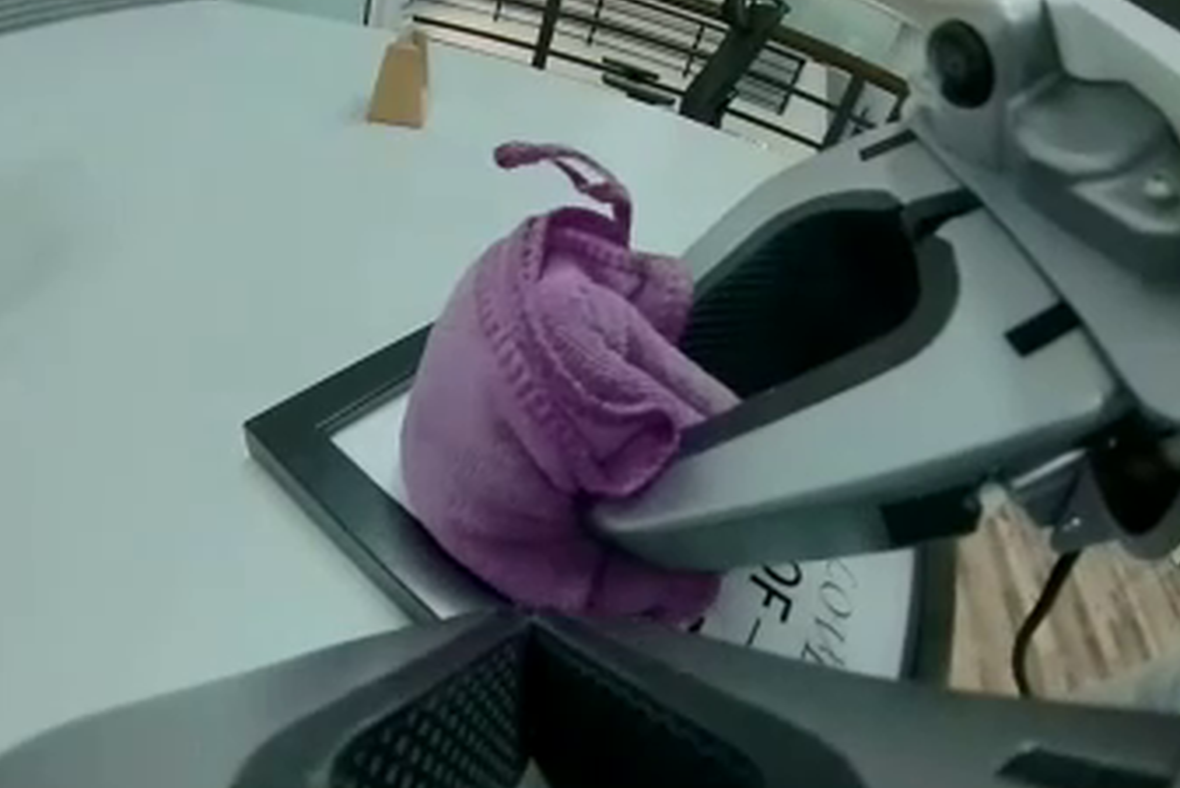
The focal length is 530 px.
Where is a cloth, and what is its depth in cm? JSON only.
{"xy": [533, 425], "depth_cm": 9.8}
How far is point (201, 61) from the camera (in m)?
0.450
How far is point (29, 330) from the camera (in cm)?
15.3
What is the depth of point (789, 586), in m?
0.142
